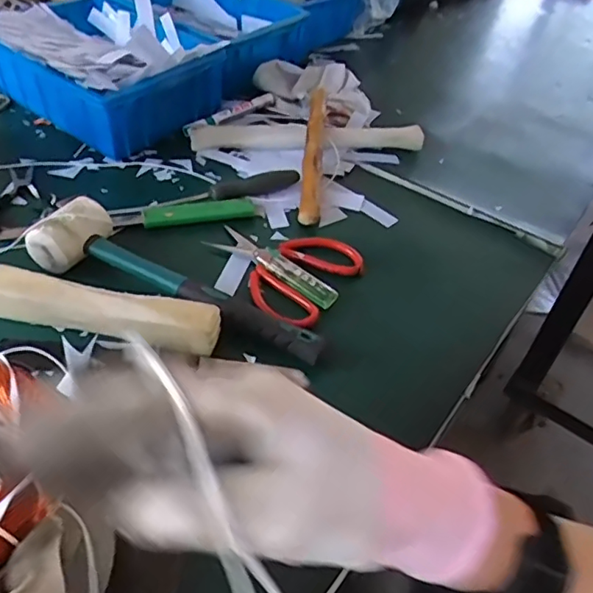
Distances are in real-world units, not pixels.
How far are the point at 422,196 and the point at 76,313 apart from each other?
15.87 inches

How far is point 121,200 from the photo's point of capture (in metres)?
0.615

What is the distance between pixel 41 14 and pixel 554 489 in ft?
4.430

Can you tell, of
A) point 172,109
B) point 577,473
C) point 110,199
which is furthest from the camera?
point 577,473

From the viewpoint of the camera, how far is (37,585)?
0.694ft

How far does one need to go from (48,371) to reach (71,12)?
56.8cm

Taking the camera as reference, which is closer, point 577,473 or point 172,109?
point 172,109

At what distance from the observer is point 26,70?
665 mm

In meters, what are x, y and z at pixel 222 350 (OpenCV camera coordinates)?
(-0.062, 0.046, 0.477)

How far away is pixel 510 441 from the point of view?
4.205 ft

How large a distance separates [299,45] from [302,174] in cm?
29.9

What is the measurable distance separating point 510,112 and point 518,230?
370mm

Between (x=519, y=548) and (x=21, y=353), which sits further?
(x=21, y=353)

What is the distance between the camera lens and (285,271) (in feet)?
1.760

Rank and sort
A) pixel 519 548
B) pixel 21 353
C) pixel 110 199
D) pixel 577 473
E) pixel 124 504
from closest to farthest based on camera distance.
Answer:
pixel 124 504 < pixel 519 548 < pixel 21 353 < pixel 110 199 < pixel 577 473

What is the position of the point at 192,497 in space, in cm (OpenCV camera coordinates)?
(-3.3, 6.3, 17.8)

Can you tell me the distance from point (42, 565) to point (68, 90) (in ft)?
1.764

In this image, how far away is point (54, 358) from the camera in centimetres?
43.8

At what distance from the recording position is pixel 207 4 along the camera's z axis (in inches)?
34.48

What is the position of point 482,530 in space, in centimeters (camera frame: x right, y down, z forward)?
(7.4, 9.3, 22.4)

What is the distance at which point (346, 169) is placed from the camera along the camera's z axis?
688 millimetres

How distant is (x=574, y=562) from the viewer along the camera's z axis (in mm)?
252
